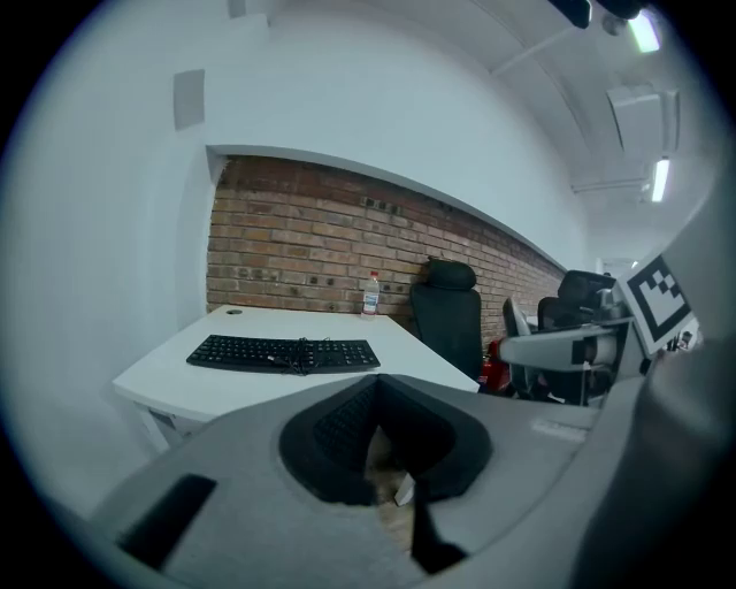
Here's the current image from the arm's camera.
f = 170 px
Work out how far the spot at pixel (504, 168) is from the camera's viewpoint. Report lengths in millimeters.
892
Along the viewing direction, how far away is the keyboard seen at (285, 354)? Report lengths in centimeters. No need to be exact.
37
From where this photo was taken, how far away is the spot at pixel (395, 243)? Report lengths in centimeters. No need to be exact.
88
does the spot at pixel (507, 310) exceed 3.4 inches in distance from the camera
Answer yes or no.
yes
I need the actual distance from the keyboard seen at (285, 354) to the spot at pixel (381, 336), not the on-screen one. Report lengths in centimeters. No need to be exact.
35
